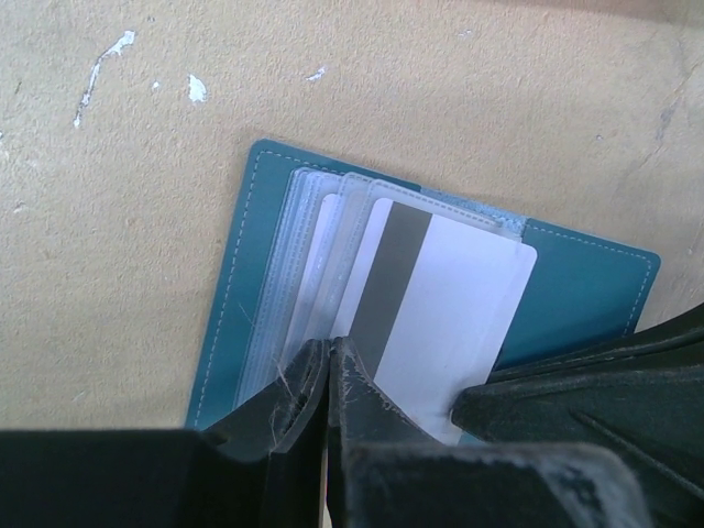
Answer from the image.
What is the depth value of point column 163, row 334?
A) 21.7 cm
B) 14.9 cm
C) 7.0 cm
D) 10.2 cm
B)
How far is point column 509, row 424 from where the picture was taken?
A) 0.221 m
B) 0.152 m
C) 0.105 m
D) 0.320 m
B)
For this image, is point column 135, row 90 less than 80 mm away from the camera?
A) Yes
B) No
B)
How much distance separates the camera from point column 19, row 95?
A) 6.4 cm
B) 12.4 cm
B)
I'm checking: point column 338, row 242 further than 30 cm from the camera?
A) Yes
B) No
B)
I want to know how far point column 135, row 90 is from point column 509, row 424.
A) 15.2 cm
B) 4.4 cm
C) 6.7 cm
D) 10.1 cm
A)
